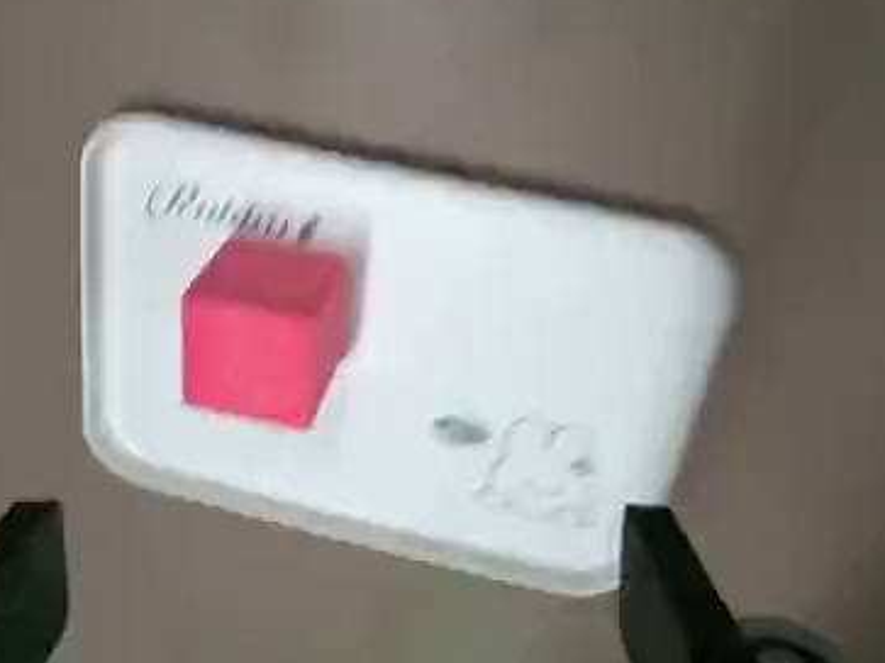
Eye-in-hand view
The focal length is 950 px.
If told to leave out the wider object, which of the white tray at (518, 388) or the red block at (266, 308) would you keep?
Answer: the red block
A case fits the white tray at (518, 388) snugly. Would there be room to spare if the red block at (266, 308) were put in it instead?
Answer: yes
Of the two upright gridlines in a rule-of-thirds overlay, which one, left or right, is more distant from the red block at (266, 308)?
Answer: right
